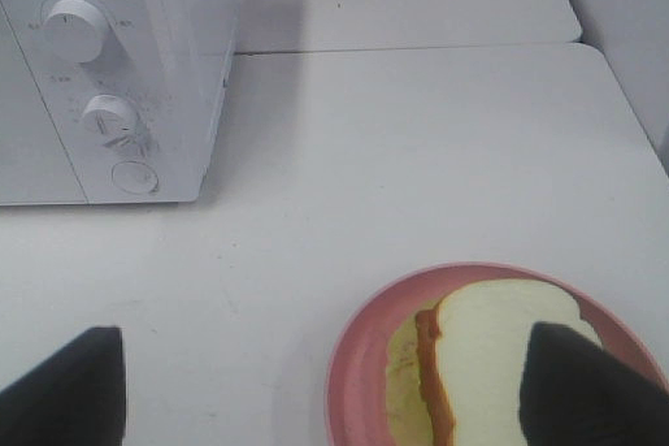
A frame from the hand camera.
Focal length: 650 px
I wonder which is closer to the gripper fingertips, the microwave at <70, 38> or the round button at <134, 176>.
microwave
